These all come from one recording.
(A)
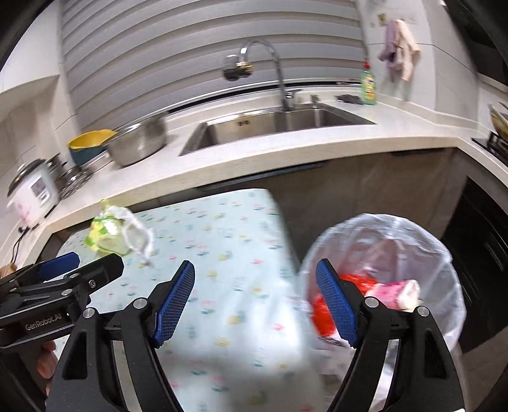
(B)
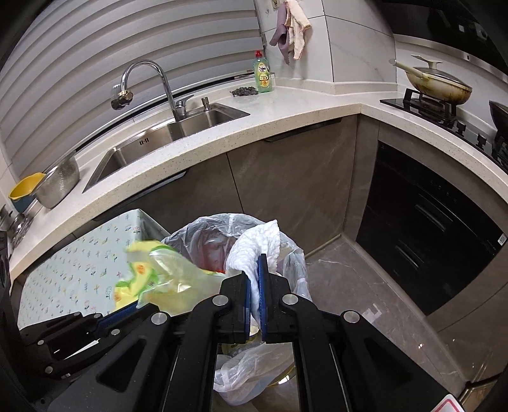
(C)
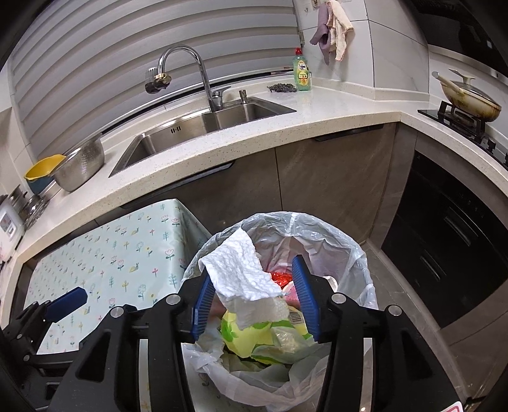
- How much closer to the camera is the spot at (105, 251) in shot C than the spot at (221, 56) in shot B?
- 17.6 inches.
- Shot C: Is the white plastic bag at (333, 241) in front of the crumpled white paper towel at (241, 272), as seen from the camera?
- No.
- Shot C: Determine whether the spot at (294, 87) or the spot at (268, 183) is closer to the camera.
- The spot at (268, 183).
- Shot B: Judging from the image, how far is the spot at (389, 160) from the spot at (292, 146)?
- 14.3 inches.
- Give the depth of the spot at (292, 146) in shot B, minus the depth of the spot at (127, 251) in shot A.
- 9.4 inches.
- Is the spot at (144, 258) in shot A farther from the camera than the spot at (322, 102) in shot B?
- No.
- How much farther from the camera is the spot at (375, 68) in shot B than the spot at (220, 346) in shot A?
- 17.7 inches.
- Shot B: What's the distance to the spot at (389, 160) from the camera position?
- 22.3 inches.
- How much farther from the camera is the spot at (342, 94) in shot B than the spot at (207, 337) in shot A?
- 17.7 inches.
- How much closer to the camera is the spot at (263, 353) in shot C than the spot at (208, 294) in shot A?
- 2.3 inches.
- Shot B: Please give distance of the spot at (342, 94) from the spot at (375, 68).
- 12.8 inches.
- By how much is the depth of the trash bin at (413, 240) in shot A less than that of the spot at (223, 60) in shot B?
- 21.5 inches.
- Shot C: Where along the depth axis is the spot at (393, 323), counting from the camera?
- 2.2 inches.
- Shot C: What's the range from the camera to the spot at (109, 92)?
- 23.9 inches.
